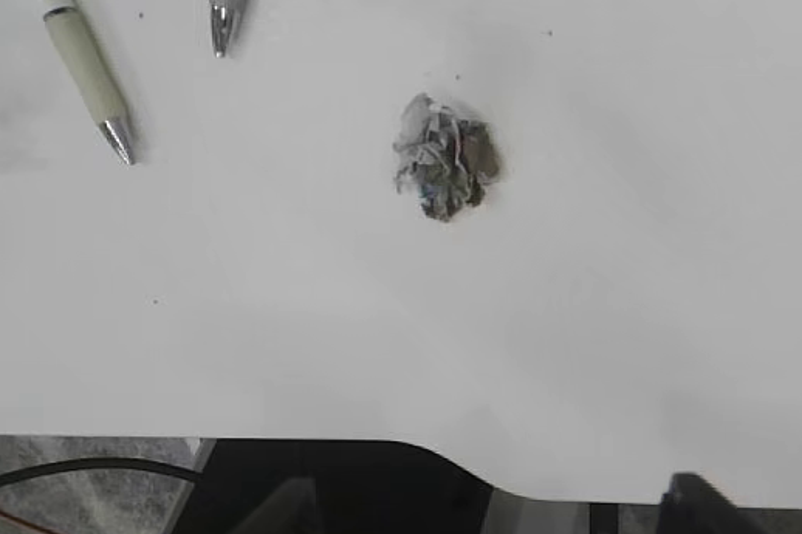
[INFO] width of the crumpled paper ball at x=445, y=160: 3.6 cm
